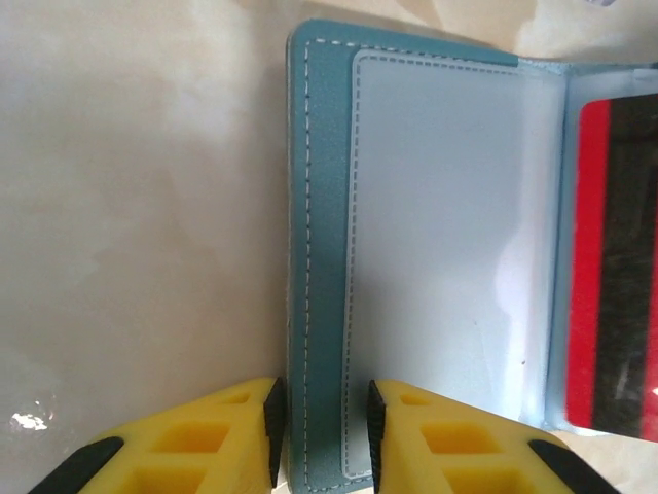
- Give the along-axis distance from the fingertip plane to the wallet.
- That'd be 2.5 cm.
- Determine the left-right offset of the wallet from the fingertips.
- Best guess: 2.7 cm to the right.
